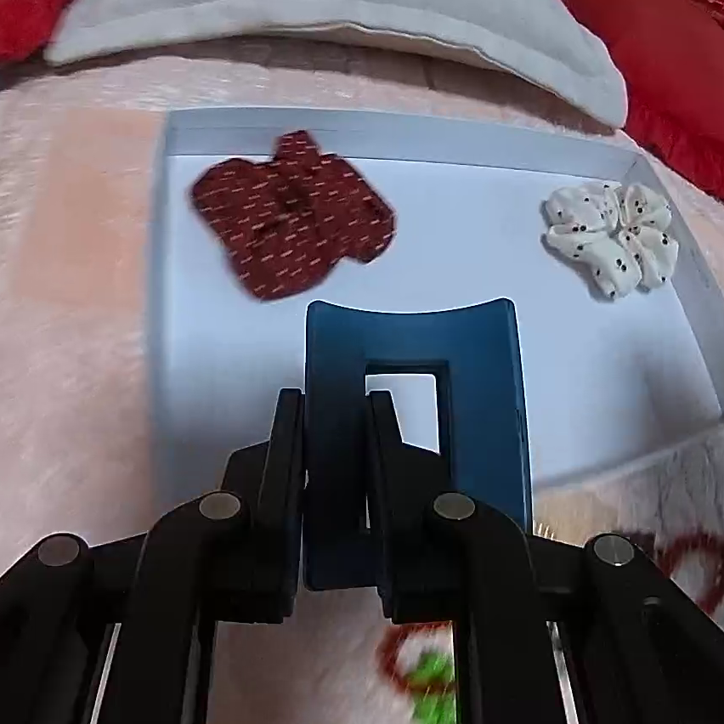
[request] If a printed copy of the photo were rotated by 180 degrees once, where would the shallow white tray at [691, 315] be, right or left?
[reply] left
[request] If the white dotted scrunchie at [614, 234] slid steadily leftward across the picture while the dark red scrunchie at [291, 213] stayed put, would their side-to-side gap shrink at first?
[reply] yes
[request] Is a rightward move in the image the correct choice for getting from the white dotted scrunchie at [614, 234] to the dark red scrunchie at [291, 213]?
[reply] no
